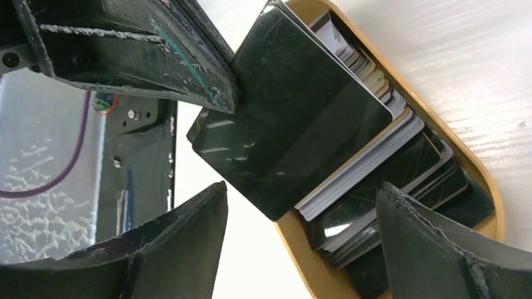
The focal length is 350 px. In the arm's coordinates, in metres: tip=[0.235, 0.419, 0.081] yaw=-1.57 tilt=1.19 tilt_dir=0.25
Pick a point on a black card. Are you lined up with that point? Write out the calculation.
Black card: pixel (309, 116)
Spot straight below the gripper: (300, 187)
Offset right in the picture ≈ 0.020 m
Offset up in the picture ≈ 0.020 m
Picture right, in the arm's axes = (cos(yaw), sin(yaw)) = (cos(-1.57), sin(-1.57)) = (0.001, -1.000)
Picture up, in the arm's axes = (-sin(yaw), cos(yaw)) = (1.000, 0.001)
Move = offset right · picture right + offset up · picture up = 0.020 · (0.001, -1.000) + 0.020 · (1.000, 0.001) = (0.020, -0.020) m
Target = tip + move = (0.235, 0.419) + (0.020, -0.020) = (0.255, 0.399) m
Length of the move = √(0.020² + (-0.020)²) = 0.028 m
Lined up (within 0.02 m)? 0.028 ≥ 0.02, so no
